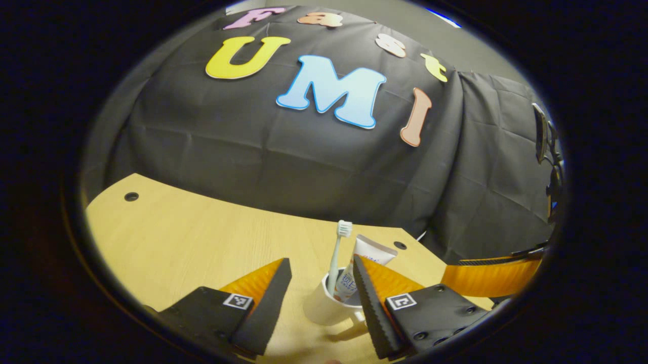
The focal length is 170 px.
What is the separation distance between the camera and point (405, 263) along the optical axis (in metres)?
0.426

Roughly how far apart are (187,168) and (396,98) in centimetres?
99.7

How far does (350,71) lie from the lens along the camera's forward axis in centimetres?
53.6

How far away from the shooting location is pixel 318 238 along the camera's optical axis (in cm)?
47.8

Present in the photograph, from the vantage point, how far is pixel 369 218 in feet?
2.567

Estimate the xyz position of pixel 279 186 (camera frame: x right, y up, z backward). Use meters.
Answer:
(-0.175, -0.005, -0.624)

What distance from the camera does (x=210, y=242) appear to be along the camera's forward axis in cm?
28.9

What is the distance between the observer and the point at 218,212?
0.418 meters

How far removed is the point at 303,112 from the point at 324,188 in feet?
1.171

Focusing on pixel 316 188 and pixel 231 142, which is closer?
pixel 231 142

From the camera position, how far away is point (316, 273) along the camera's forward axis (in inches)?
12.76

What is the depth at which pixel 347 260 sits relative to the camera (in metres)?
0.406

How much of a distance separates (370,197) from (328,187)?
0.718 ft

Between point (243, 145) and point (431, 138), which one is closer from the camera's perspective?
point (243, 145)

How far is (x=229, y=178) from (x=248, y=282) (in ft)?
1.852

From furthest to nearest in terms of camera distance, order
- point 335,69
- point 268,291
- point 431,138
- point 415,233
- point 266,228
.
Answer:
point 415,233
point 431,138
point 335,69
point 266,228
point 268,291

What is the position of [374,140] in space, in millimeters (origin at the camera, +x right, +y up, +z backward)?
(220, 220, -658)

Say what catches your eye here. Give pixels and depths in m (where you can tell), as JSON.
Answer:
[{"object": "pale toothbrush", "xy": [333, 272]}, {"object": "white cup", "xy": [324, 306], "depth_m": 0.163}, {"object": "white toothpaste tube", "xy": [372, 252]}, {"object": "wooden desktop", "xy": [192, 242], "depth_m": 0.255}]
